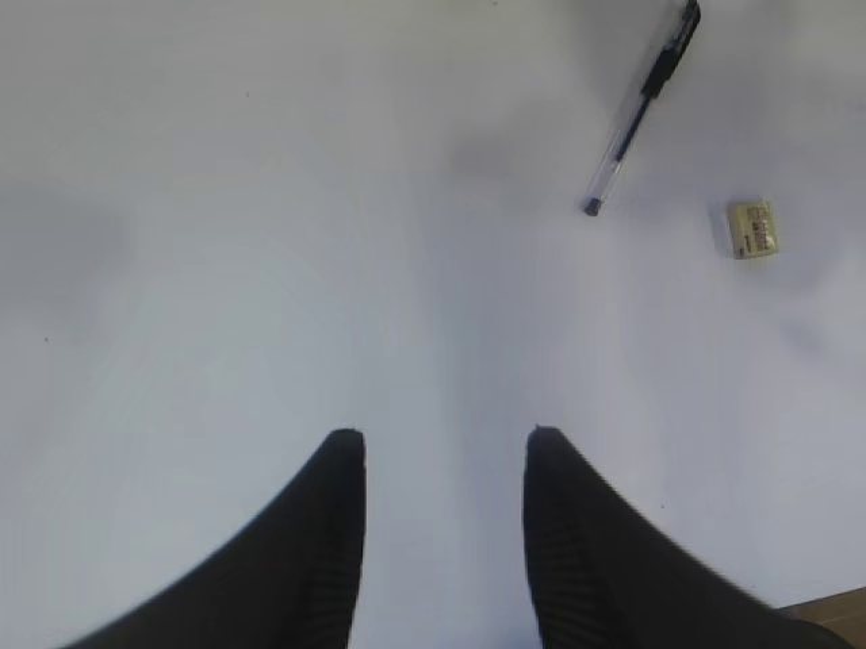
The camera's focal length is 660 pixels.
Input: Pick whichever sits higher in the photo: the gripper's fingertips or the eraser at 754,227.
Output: The eraser at 754,227.
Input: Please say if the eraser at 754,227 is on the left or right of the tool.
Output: Right.
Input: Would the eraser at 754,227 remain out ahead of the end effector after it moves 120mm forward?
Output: Yes.
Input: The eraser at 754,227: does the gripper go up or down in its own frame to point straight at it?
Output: Down.
